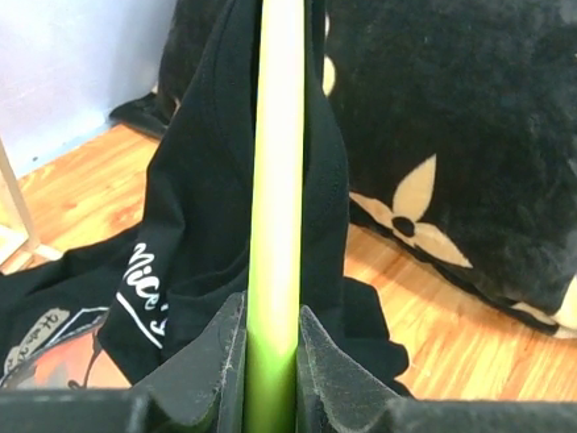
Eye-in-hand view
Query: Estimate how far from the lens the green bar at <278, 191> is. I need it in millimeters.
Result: 123 mm
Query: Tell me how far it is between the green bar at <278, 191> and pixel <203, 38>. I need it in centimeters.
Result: 55.3 cm
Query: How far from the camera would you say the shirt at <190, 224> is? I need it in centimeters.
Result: 24.0 cm
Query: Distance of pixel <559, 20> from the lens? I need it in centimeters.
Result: 47.4 cm
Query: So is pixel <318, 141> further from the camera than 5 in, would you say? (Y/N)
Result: Y
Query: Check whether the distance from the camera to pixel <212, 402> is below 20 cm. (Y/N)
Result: Y
